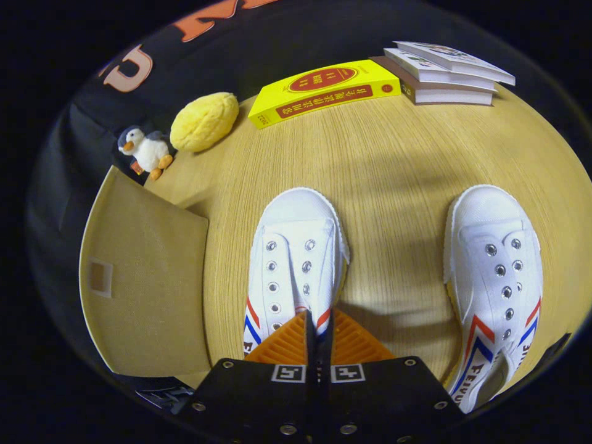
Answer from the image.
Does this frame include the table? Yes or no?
Yes.

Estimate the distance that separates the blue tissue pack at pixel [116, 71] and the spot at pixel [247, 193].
Not in frame.

